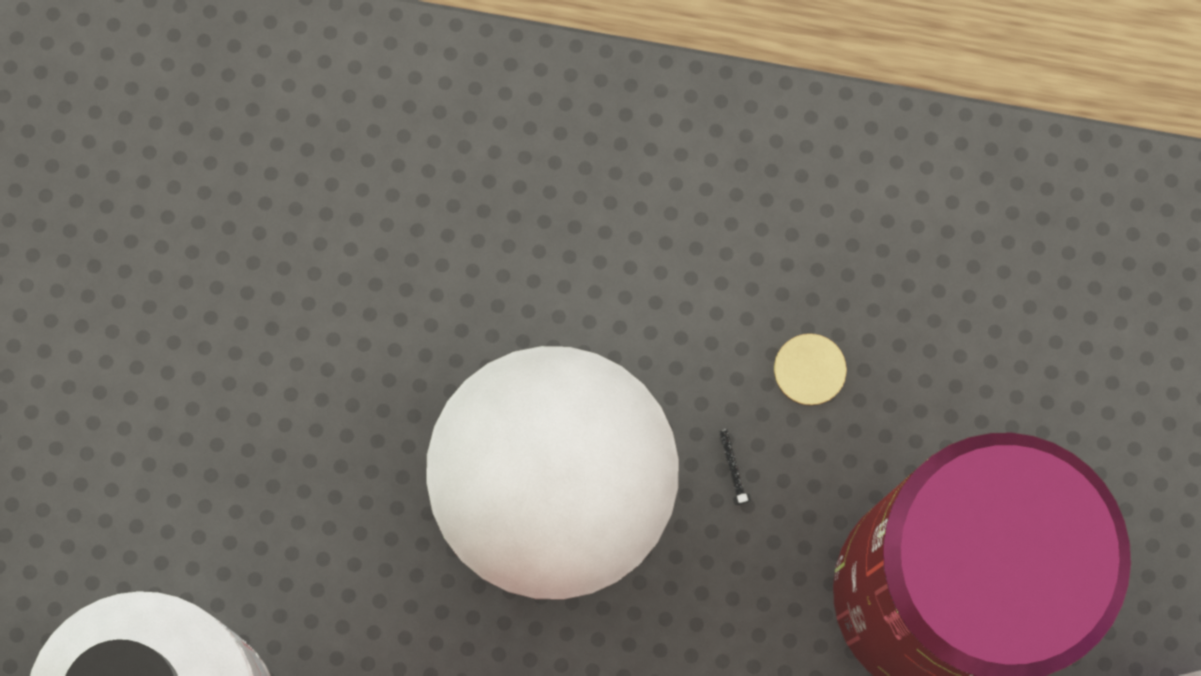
What's the depth to the bolt at (734, 470) (centimeters)?
=> ~84.9 cm
What's the depth to the can at (984, 564) (centimeters)?
=> ~72.7 cm
What's the depth to the ball at (552, 472) (centimeters)?
=> ~77.6 cm
